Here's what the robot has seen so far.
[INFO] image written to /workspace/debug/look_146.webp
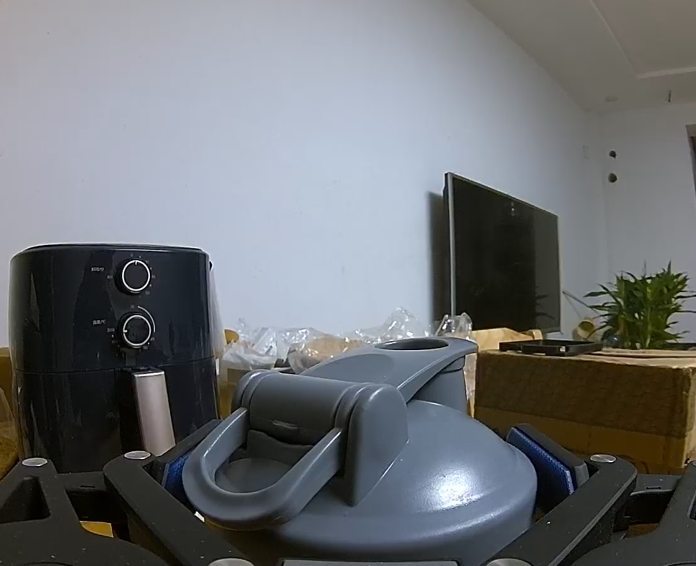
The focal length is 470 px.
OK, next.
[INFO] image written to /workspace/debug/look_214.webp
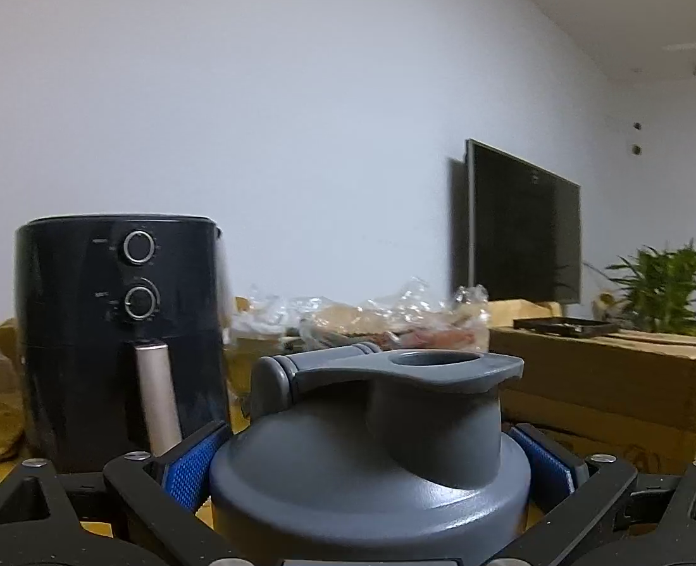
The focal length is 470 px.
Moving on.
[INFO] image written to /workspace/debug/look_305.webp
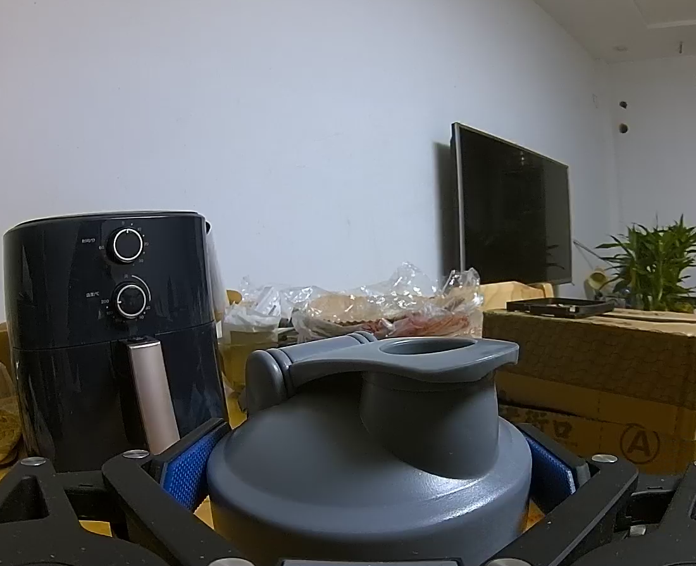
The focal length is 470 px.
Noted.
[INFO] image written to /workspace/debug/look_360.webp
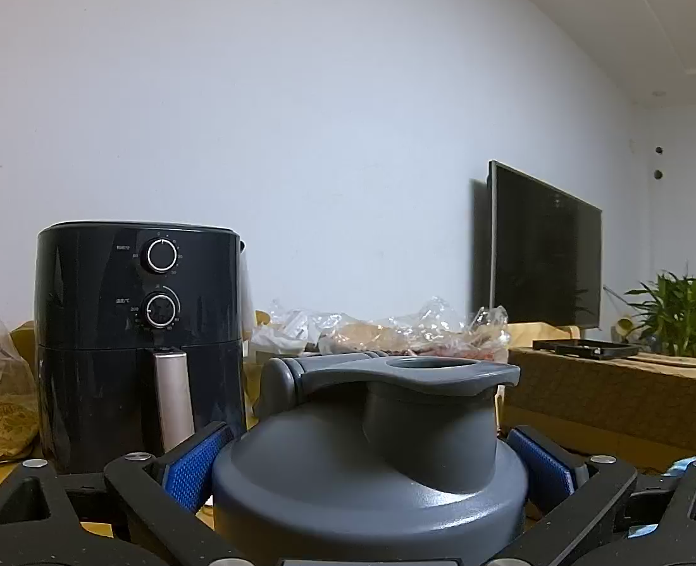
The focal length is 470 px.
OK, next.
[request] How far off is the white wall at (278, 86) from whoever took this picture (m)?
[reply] 1.08 m
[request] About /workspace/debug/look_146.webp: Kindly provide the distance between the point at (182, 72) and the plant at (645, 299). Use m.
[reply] 1.82 m
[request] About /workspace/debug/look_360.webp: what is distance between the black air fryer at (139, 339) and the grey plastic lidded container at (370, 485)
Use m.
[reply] 0.42 m
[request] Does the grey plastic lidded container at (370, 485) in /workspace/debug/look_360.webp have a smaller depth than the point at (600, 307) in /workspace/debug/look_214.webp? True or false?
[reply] True
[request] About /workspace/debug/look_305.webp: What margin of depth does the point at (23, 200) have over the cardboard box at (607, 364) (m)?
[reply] 0.37 m
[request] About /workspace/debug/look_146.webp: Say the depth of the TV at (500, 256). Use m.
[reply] 1.76 m
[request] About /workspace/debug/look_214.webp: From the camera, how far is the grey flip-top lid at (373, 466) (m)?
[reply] 0.09 m
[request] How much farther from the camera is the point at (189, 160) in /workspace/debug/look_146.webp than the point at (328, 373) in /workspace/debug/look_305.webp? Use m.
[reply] 0.89 m
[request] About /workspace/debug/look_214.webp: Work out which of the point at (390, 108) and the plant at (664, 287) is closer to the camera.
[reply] The point at (390, 108)
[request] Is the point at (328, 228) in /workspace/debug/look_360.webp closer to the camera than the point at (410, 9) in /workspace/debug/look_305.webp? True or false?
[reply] True
